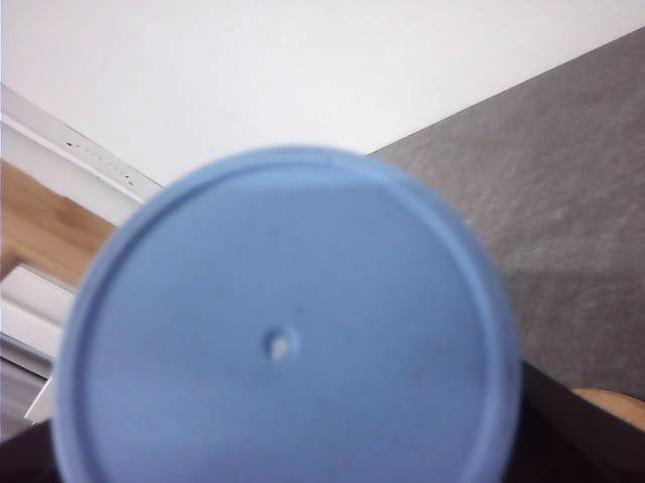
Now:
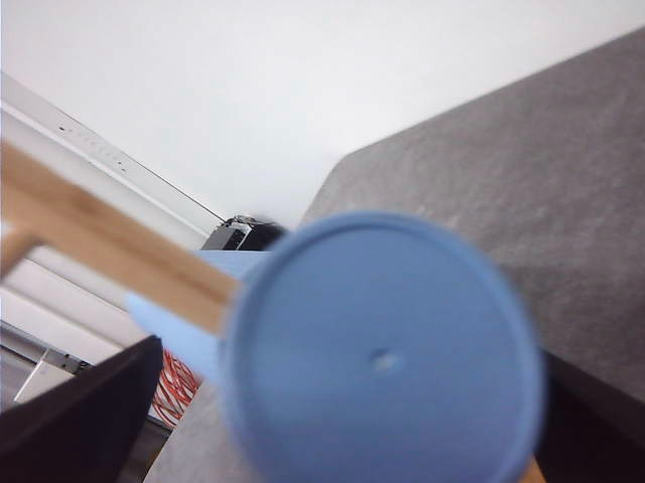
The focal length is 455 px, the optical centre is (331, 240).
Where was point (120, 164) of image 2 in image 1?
[128, 178]
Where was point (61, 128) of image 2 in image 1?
[69, 143]
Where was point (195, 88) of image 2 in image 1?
[199, 98]
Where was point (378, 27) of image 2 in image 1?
[383, 30]
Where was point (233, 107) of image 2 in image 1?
[238, 116]
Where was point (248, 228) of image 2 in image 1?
hidden
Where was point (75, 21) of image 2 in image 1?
[79, 36]
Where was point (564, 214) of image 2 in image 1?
[585, 215]
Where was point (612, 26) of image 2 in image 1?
[625, 20]
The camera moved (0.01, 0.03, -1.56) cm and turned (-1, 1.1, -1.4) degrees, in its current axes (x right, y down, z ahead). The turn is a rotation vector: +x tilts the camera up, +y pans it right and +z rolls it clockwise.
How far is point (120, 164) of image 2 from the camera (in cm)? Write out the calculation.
Match in image 1: (128, 178)
Lens distortion: small
Corrected for the turn = (128, 178) rotated by (1, -1.1, 1.4) degrees = (119, 164)
Disparity in x = 119 − 120 = -1 px, too small to triangulate
Depth by eye ≈ 189.8 cm
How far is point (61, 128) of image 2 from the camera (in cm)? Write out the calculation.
Match in image 1: (69, 143)
Lens distortion: small
Corrected for the turn = (69, 143) rotated by (1, -1.1, 1.4) degrees = (59, 127)
Disparity in x = 59 − 61 = -2 px, too small to triangulate
Depth by eye ≈ 180.6 cm
